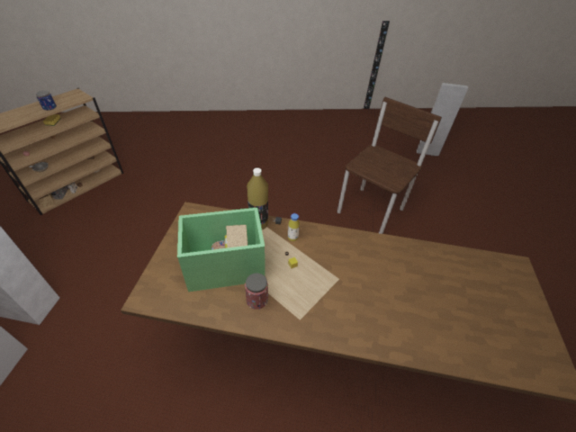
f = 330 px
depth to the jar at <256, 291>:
1.17m
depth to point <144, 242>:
2.43m
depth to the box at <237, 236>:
1.25m
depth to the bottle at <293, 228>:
1.44m
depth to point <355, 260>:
1.44m
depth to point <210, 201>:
2.77m
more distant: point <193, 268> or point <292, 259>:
point <292, 259>
